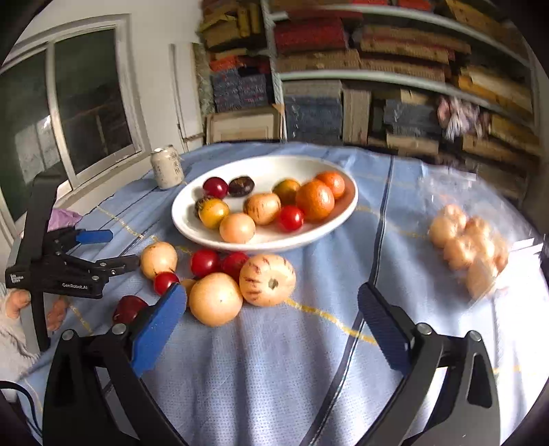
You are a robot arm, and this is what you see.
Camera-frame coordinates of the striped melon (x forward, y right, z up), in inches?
(6.3, -0.1, -1.7)

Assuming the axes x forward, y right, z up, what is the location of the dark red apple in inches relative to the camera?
(5.5, -4.8, -2.8)

